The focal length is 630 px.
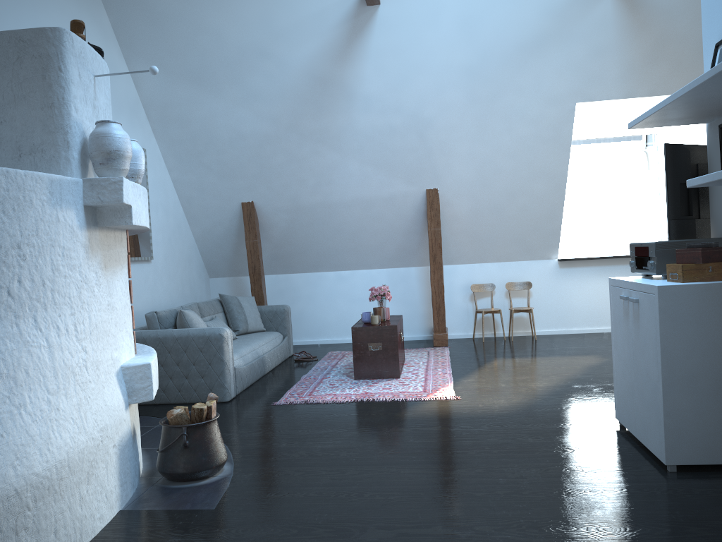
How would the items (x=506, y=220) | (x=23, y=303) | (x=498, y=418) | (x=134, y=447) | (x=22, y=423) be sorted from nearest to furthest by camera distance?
(x=22, y=423)
(x=23, y=303)
(x=134, y=447)
(x=498, y=418)
(x=506, y=220)

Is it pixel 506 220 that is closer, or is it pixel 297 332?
pixel 506 220

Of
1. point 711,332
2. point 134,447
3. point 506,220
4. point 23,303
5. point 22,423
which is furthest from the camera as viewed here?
point 506,220

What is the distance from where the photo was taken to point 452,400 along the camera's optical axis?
15.7 ft

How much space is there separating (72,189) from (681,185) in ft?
11.3

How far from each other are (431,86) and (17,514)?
5.38m

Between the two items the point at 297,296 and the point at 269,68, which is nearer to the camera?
the point at 269,68

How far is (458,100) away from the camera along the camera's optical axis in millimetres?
6507

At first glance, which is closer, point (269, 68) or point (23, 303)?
point (23, 303)

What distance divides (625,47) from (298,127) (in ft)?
11.1

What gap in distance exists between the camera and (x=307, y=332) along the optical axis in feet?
27.3

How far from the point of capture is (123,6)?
6034 mm

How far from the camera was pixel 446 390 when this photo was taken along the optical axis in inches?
201

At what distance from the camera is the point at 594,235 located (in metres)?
23.3

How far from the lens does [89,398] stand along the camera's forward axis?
283 cm

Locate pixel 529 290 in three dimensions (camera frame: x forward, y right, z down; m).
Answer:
(7.81, 2.10, 0.24)

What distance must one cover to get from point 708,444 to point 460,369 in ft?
10.0

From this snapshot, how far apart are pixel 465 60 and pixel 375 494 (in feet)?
15.1

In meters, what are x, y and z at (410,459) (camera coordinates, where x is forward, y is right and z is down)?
(3.49, 0.27, 1.05)

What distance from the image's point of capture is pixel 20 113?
2.95 metres

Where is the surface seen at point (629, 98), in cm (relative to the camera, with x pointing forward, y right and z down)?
(639, 275, -176)

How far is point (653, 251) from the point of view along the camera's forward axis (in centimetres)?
343

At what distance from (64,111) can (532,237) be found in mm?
5900
